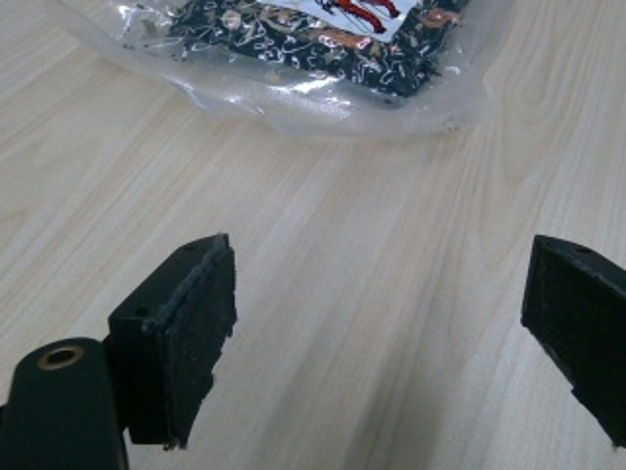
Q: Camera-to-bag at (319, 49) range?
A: 20.2 cm
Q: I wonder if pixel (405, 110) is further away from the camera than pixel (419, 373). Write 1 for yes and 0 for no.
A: 1
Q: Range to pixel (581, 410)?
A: 12.6 cm
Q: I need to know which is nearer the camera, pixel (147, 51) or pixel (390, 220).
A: pixel (390, 220)
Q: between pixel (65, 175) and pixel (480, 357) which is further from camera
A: pixel (65, 175)
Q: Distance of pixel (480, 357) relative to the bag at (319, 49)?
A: 15.3 cm
